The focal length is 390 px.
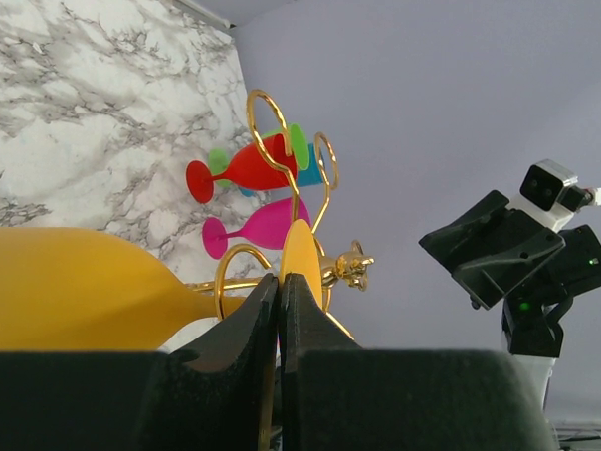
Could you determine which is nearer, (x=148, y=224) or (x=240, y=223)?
(x=148, y=224)

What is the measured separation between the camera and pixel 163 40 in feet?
2.126

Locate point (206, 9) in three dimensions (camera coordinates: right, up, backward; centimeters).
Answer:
(-19.4, 44.5, -80.6)

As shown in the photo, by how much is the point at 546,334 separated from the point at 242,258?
20.10 inches

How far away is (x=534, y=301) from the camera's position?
46.4 cm

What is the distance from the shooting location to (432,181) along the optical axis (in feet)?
2.738

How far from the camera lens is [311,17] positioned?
2.840ft

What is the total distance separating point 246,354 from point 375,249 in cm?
85.3

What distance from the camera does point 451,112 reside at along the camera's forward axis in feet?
2.618

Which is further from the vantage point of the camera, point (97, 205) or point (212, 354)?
point (97, 205)

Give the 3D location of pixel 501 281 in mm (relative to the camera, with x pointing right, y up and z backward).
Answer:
(200, -55, -384)

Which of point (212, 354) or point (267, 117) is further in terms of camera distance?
point (267, 117)

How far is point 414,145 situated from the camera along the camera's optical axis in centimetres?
83.5

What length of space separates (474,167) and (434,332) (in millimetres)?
378

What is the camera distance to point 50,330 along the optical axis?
0.144 meters

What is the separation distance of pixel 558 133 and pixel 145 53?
0.747m

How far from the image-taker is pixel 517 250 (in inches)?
14.82
